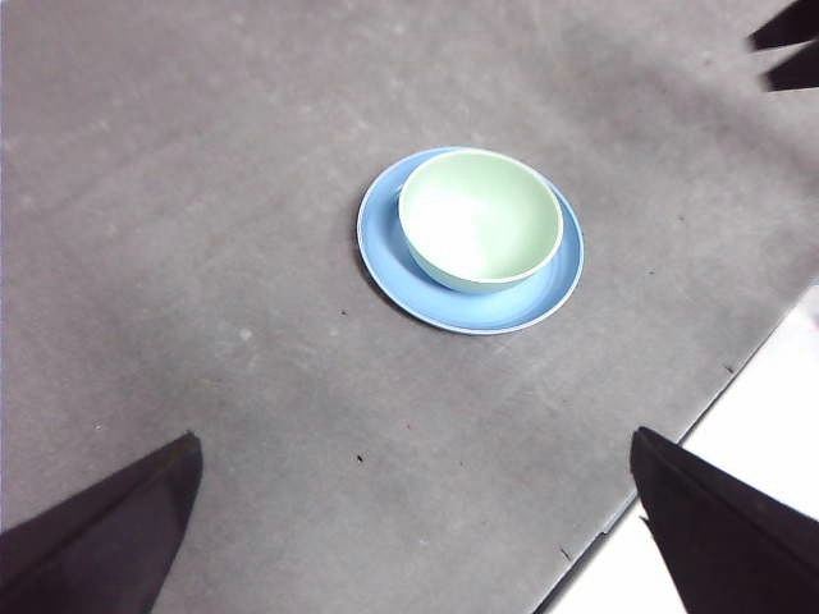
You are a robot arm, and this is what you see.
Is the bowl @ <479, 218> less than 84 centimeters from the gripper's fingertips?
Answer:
yes
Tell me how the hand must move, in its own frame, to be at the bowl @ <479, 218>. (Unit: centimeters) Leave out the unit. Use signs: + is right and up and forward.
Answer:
(5.6, -4.1, 43.8)
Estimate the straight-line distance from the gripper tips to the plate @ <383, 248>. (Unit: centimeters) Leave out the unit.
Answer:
39.4
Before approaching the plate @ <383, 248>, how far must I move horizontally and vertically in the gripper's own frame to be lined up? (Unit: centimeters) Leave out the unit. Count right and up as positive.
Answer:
(-3.3, -5.8)
